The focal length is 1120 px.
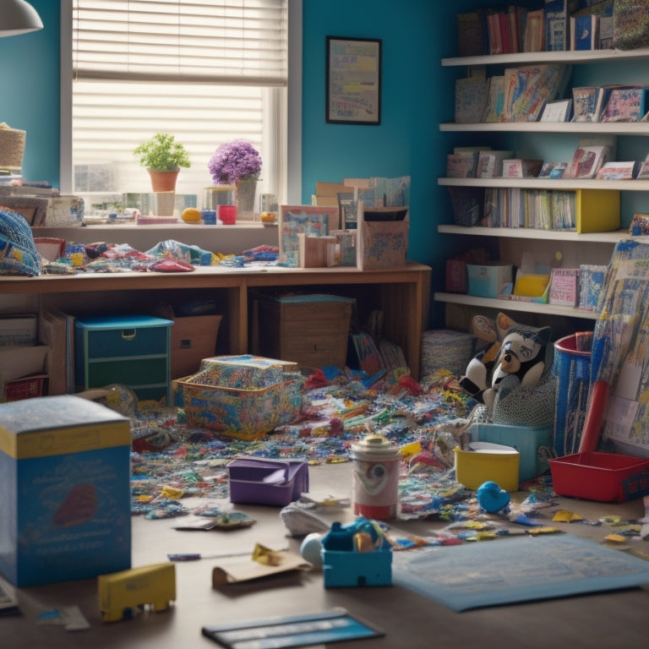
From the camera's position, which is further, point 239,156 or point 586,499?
point 239,156

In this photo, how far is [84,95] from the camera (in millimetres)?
5902

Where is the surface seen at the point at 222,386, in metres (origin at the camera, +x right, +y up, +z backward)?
(-0.45, -0.28, -5.02)

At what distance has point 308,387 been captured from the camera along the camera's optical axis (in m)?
5.64

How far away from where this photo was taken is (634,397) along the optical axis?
436cm

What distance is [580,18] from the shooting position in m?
5.69

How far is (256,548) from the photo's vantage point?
11.0 feet

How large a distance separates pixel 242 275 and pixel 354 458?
1.97 metres

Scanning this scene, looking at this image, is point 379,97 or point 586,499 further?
point 379,97

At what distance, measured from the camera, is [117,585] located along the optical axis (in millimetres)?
2900

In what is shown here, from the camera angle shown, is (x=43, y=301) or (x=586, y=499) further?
(x=43, y=301)

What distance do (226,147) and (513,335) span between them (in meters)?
2.01

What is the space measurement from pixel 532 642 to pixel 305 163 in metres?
3.92

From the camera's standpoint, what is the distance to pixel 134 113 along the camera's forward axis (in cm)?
604

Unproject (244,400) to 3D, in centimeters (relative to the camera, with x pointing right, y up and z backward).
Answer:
(-34, -33, -485)

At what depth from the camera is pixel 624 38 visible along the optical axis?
5.30 metres

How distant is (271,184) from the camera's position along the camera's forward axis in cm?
634

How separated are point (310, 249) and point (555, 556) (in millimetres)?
2651

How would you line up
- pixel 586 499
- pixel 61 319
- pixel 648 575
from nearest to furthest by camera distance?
pixel 648 575, pixel 586 499, pixel 61 319

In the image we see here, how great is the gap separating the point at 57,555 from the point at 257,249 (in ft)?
9.99

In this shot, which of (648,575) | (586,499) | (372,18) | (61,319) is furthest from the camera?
(372,18)

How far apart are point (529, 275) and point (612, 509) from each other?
229 cm

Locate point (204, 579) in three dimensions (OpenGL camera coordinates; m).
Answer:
(-0.35, -0.73, -3.22)
